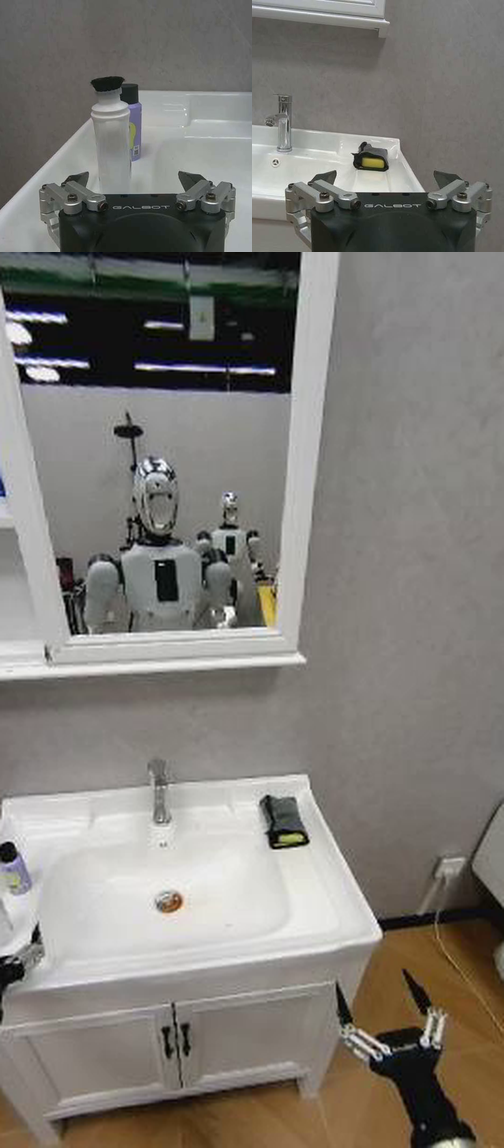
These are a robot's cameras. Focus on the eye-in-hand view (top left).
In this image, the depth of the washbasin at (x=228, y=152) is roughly 17.1 in.
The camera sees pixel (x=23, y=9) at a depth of 20.4 in.
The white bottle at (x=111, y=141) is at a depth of 8.2 in.
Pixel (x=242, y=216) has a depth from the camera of 15.1 in.
